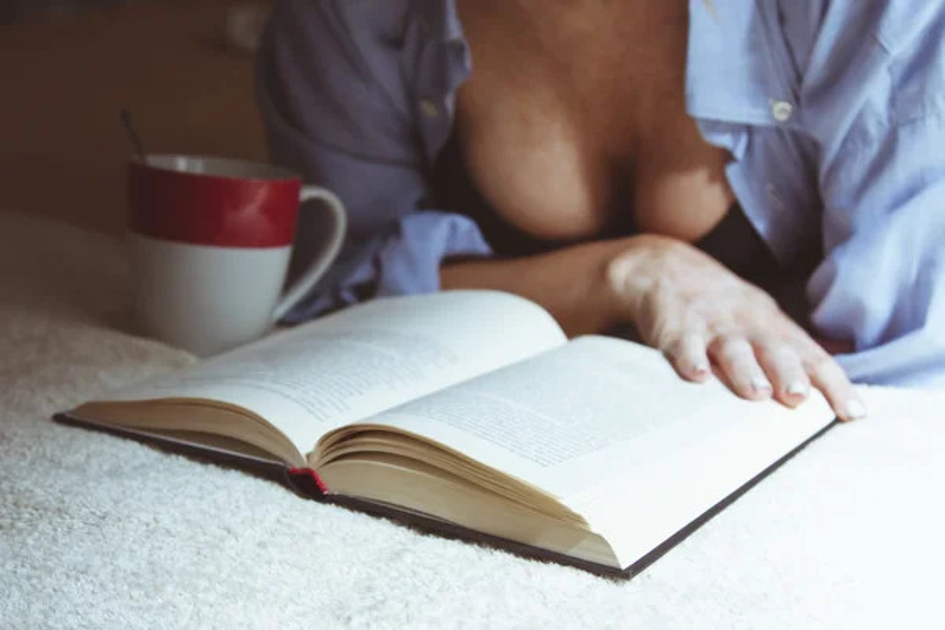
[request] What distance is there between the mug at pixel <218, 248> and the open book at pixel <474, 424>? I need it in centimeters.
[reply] They're about 21.4 centimeters apart.
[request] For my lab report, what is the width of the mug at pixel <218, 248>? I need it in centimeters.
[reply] It measures about 10.8 centimeters.
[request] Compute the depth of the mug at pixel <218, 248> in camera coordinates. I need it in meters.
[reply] Roughly 0.753 meters from the viewpoint.
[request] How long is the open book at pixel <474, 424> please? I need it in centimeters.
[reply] Best guess, 30.5 centimeters.
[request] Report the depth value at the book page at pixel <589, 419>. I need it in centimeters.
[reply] The camera is 61.1 centimeters from the book page at pixel <589, 419>.
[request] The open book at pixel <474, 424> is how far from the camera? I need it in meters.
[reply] Roughly 0.595 meters from the viewpoint.
